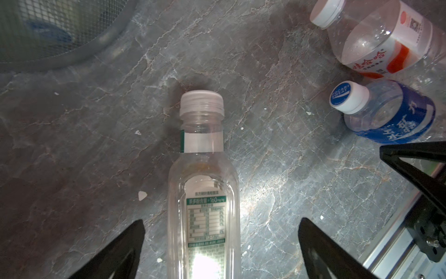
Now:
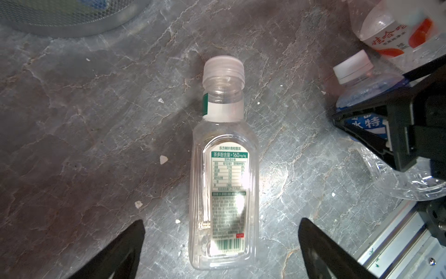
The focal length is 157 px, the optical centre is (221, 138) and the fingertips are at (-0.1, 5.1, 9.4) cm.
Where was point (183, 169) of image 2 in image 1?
[163, 204]
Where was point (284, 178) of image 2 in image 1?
[270, 204]
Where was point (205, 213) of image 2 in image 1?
[182, 266]
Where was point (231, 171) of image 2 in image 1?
[208, 219]
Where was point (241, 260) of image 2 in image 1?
out of view
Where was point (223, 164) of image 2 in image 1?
[199, 211]
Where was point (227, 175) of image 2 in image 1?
[204, 223]
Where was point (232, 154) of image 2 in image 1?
[209, 200]
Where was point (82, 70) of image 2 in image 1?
[50, 105]
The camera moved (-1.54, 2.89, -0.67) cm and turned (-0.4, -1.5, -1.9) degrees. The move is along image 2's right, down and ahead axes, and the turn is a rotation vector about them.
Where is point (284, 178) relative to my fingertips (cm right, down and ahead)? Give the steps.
Match in image 1: (270, 204)
Lens distortion: small
With the camera's turn undone = (270, 204) rotated by (0.4, 1.5, 1.9) degrees = (272, 205)
Shift in y = 205 - 178 = 27 px
Pixels from centre = 205 - 138 = 67 px
Depth = (focal length * move down - pixels from centre * move ahead) / shift = (157 * 2.89 - 67 * (-0.67)) / 27 = (453.73 - (-44.89)) / 27 = 498.62 / 27 = 18.5 cm
Right of the camera ~ 7.4 cm
Down from the camera ~ 4.4 cm
From the fingertips = (right, down, depth) - fingertips = (7.4, 4.4, 18.5) - (-0.1, 5.1, 9.4) = (7.5, -0.7, 9.1) cm
Between the fingers? no
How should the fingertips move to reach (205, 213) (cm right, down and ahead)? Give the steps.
Match in image 1: (182, 266)
Lens distortion: small
With the camera's turn undone = (182, 266) rotated by (0.4, 1.5, 1.9) degrees = (182, 262)
Shift in y = 262 - 213 = 49 px
Pixels from centre = 262 - 138 = 124 px
Depth = (focal length * move down - pixels from centre * move ahead) / shift = (157 * 2.89 - 124 * (-0.67)) / 49 = (453.73 - (-83.08)) / 49 = 536.81 / 49 = 11.0 cm
Right of the camera ~ -1.1 cm
Down from the camera ~ 4.9 cm
From the fingertips = (right, down, depth) - fingertips = (-1.1, 4.9, 11.0) - (-0.1, 5.1, 9.4) = (-1.0, -0.2, 1.6) cm
Between the fingers? no
